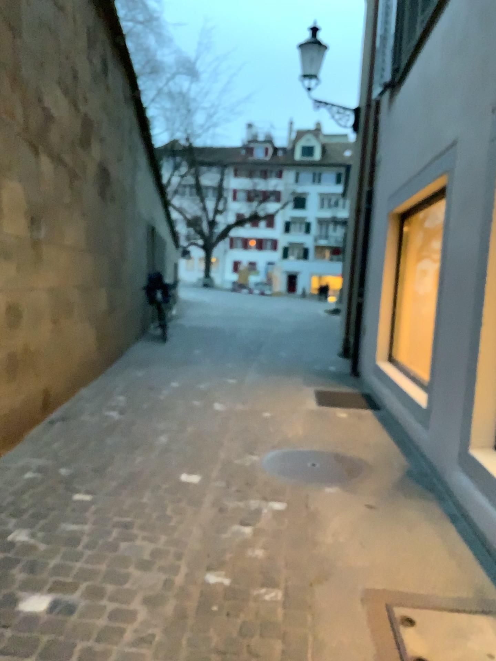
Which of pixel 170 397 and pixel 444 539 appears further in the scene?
pixel 170 397

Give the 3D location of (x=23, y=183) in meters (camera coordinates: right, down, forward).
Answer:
(-1.42, -0.89, 3.56)

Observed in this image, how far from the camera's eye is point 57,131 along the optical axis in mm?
4441

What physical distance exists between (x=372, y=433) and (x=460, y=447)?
1.29m

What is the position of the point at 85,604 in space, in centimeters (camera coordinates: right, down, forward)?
(-59, 103, 206)

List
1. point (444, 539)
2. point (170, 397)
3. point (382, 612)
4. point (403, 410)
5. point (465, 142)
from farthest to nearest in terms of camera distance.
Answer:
point (170, 397), point (403, 410), point (465, 142), point (444, 539), point (382, 612)

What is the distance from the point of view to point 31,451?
349cm

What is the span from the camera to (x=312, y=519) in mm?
2891

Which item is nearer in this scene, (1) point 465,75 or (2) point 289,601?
(2) point 289,601

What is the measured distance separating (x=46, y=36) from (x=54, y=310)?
6.79 ft

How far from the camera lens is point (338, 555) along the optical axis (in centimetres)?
252

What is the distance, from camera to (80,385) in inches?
195

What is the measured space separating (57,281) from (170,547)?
2558mm

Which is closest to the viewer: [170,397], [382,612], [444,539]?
[382,612]

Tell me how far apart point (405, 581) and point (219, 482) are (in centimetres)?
129

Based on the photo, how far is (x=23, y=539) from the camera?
2.44 metres

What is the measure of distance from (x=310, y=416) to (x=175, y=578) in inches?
107

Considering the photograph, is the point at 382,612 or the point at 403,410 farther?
the point at 403,410

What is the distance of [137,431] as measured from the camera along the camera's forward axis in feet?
13.5

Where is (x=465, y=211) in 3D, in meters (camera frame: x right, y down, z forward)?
(1.34, -0.69, 3.45)

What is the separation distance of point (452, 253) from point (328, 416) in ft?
6.31

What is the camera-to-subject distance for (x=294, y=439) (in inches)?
167

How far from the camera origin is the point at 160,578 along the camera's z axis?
227 centimetres
